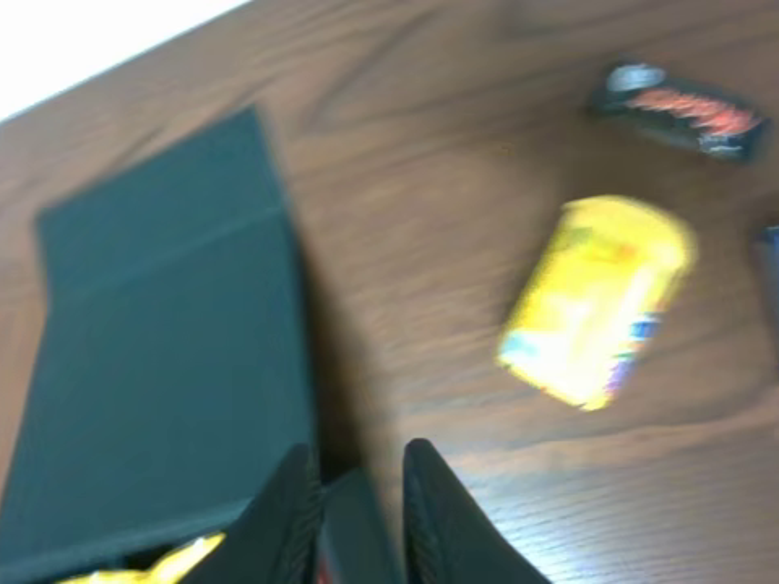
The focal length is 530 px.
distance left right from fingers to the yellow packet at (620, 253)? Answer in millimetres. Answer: right: 118 millimeters
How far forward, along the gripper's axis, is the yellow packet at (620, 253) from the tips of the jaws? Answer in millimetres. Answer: about 148 millimeters
